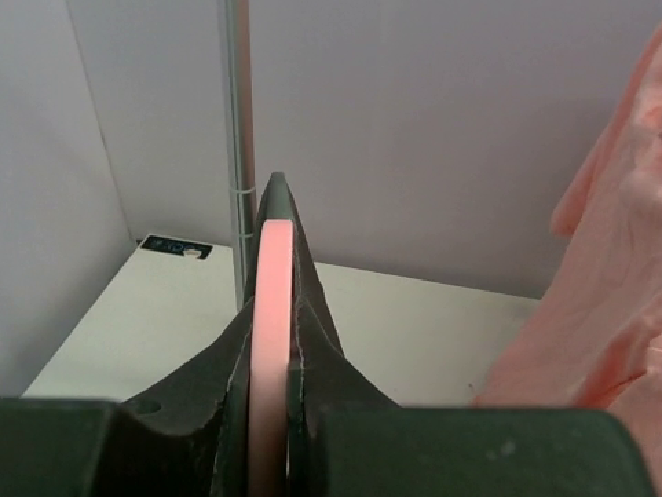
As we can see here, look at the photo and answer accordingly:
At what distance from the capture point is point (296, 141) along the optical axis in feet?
2.27

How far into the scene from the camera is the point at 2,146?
1.839ft

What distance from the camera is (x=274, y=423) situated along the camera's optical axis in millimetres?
94

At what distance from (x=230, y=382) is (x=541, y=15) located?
1.881ft

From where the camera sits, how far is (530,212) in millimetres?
698

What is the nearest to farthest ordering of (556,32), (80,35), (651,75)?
(651,75) < (556,32) < (80,35)

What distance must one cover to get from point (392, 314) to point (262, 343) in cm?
63.1

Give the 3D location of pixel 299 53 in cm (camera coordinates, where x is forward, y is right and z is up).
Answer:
(61.7, -3.7, 22.4)

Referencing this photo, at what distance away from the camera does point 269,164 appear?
723 mm

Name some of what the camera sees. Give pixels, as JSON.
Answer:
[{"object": "pink hanger", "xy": [270, 311]}]

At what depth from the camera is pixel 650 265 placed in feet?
0.97

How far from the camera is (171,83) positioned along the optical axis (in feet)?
2.20

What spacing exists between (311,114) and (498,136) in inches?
8.81

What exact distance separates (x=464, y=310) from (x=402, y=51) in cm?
34.5

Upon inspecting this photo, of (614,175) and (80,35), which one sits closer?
(614,175)

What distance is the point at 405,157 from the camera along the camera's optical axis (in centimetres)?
68.0

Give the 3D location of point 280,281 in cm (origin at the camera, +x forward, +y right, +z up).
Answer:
(11.7, -1.1, -0.7)

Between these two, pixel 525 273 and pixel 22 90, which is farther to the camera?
pixel 525 273
